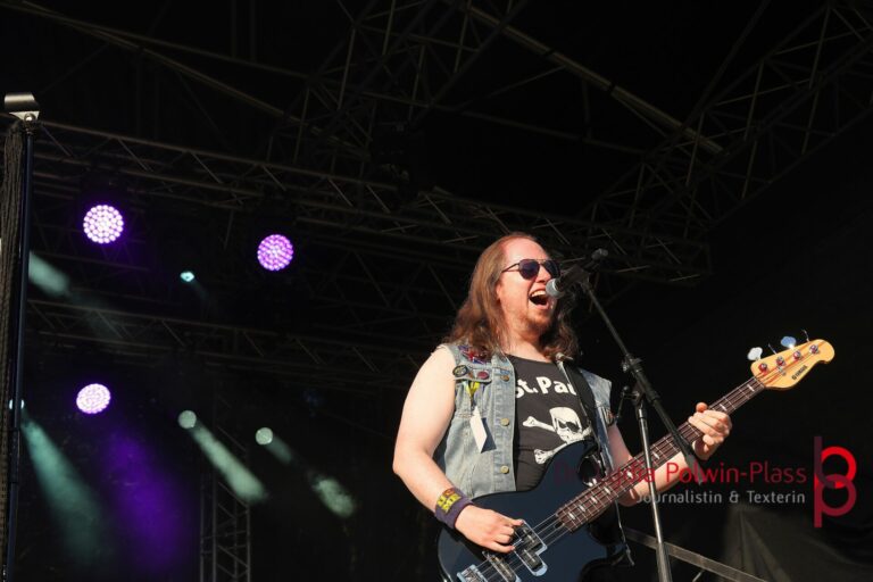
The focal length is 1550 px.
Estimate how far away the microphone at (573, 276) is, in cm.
390.0
